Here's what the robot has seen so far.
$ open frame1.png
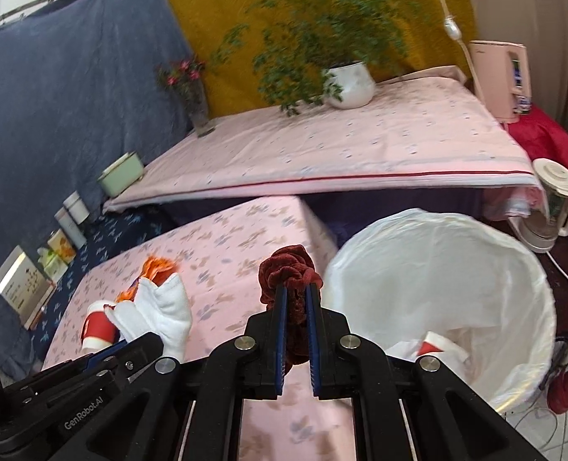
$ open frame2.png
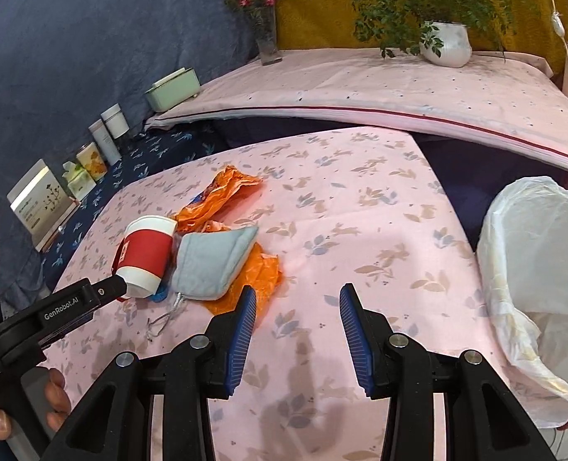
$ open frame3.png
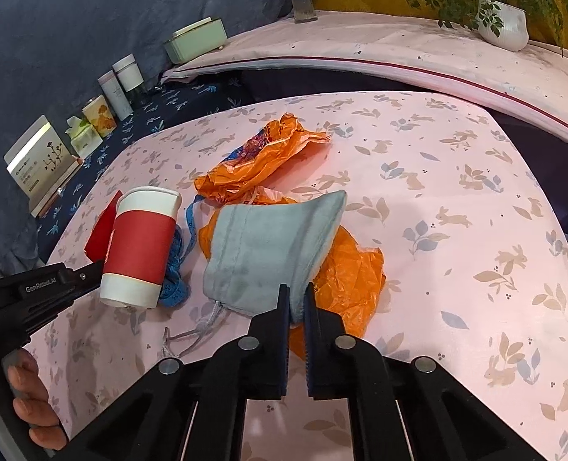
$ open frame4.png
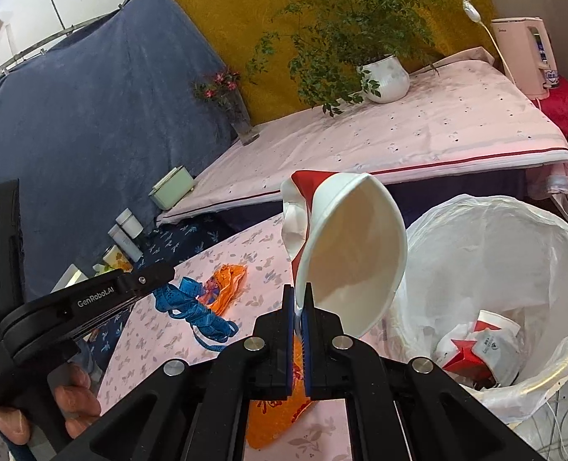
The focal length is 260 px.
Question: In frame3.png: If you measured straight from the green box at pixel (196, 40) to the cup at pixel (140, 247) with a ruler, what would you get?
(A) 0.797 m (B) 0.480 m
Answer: A

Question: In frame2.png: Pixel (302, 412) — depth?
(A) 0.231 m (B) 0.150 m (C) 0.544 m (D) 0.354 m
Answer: B

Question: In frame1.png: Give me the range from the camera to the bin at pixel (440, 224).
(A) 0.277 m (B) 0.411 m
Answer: A

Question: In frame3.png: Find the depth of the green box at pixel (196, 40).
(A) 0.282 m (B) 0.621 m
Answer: B

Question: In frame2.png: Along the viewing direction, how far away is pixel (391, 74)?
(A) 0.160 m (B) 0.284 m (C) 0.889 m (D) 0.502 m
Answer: D

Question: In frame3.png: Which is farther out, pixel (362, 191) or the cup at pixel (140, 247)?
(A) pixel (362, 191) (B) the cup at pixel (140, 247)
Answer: A

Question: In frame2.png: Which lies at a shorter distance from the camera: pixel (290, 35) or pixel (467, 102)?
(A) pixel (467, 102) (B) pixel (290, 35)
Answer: A

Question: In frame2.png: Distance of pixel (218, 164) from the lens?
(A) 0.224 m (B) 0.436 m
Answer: B

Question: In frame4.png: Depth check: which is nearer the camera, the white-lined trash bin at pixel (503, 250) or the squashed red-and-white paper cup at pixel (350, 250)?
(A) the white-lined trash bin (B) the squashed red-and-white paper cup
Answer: B

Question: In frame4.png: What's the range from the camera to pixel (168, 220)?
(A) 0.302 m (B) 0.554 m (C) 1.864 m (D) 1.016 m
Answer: D

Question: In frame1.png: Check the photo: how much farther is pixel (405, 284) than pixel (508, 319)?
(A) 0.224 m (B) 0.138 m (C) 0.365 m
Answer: B

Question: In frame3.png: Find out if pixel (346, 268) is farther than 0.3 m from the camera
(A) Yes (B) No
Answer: B

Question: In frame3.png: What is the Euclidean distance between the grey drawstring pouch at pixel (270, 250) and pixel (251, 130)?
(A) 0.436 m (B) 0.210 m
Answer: B

